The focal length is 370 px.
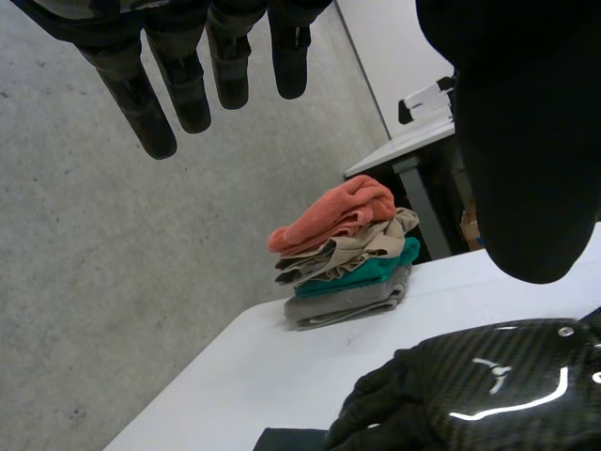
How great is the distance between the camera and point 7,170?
0.593 metres

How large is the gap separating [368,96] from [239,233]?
1.906m

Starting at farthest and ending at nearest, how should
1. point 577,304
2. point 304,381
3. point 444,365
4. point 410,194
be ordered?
point 410,194
point 304,381
point 577,304
point 444,365

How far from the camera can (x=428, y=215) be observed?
5.603 feet

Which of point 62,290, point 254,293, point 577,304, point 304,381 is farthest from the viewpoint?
point 254,293

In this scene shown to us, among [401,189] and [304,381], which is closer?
[304,381]

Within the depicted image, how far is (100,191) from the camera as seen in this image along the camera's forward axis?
71.7cm

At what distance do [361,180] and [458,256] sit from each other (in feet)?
0.753

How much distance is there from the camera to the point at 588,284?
1.452 ft

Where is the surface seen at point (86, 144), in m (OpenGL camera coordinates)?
(-0.423, 0.166, -0.720)

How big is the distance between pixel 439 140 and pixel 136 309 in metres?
1.482

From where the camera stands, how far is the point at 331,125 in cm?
183.3

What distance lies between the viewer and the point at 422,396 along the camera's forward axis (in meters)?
0.203

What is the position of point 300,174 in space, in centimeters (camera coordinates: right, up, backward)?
(-0.2, 20.9, -141.9)

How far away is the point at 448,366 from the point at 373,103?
2.617 metres

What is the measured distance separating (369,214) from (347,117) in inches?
62.00

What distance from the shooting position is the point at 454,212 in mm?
1928

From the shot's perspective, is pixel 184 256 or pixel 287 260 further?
pixel 184 256

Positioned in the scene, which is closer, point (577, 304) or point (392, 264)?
point (577, 304)

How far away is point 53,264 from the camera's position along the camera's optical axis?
0.610 m

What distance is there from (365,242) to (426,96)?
1.556 meters

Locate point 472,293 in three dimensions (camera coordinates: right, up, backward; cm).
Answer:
(25.1, -9.5, -53.7)

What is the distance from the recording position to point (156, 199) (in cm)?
82.2
